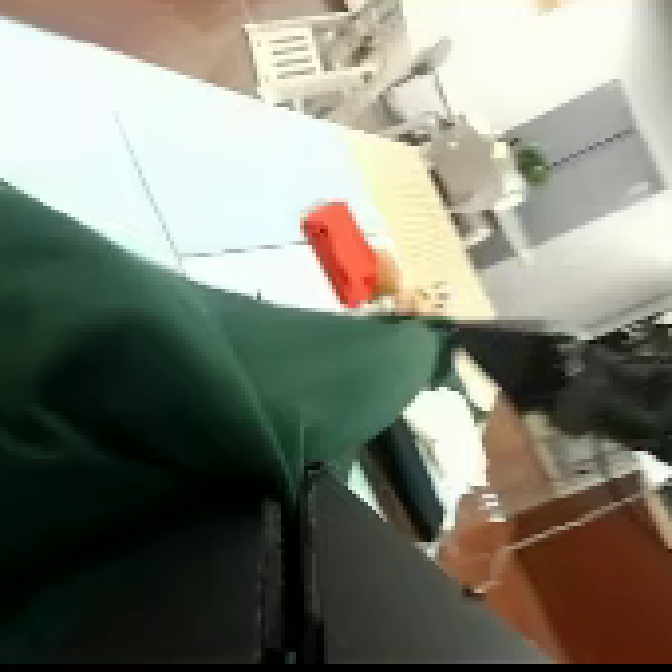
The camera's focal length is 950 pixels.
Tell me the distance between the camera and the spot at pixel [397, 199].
It's roughly 7.5 feet from the lens.

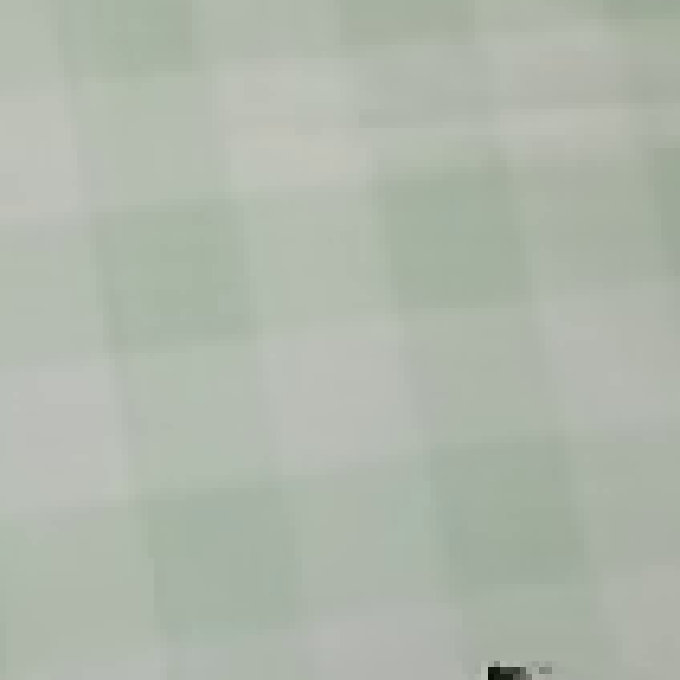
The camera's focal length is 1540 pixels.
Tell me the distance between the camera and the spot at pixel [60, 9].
It's roughly 1.4 feet from the lens.

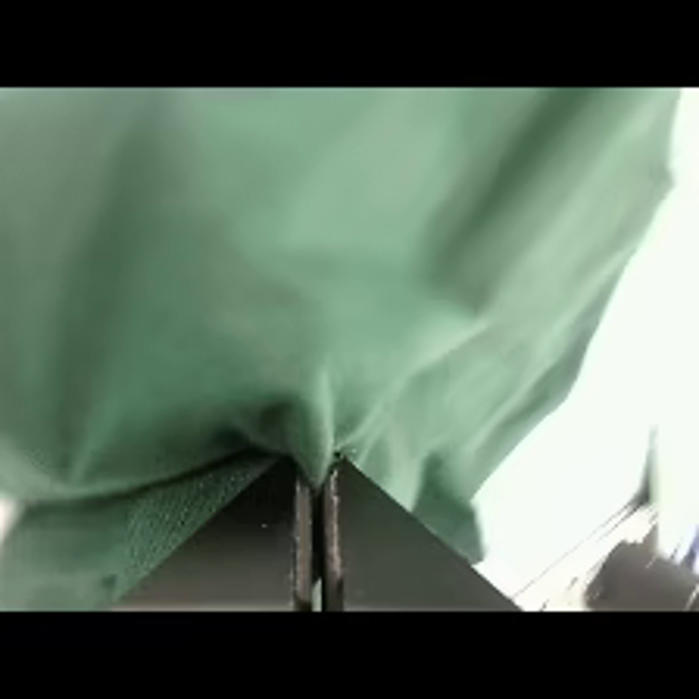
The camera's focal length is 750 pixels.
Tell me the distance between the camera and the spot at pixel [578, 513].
It's roughly 1.9 feet from the lens.

